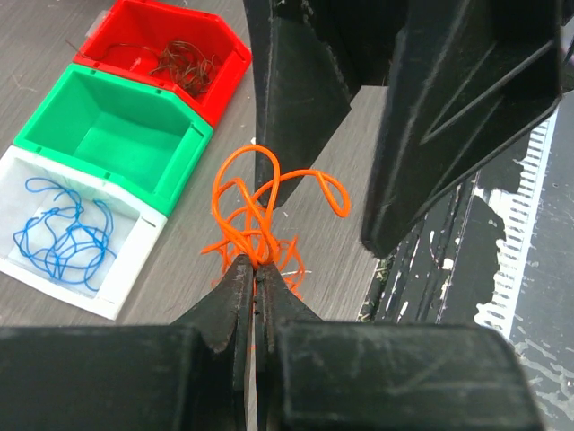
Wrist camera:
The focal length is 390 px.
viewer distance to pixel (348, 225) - 44.4 cm
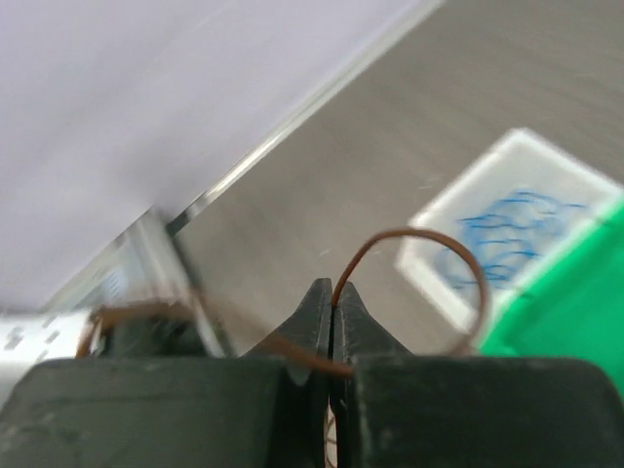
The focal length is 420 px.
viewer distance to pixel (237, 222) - 63.7 cm
